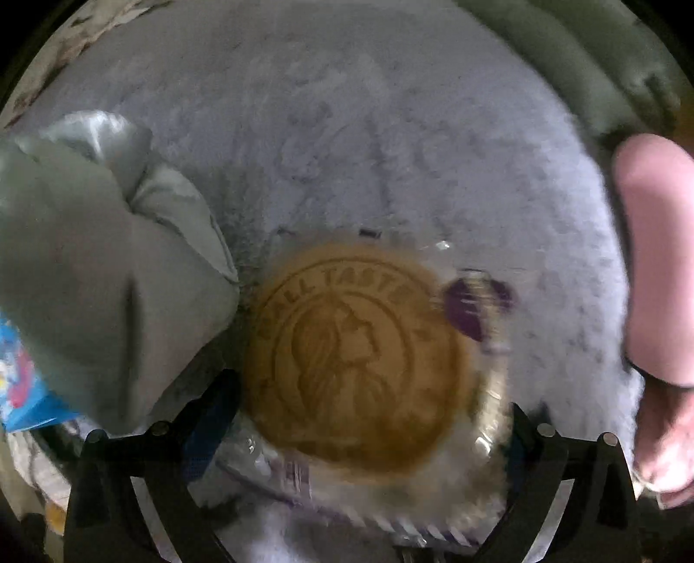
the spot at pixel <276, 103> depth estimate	15 centimetres
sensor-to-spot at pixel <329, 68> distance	17 centimetres
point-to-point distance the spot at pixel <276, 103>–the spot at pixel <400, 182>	11 centimetres
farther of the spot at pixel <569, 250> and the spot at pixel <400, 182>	the spot at pixel <569, 250>
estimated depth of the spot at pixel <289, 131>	15 centimetres
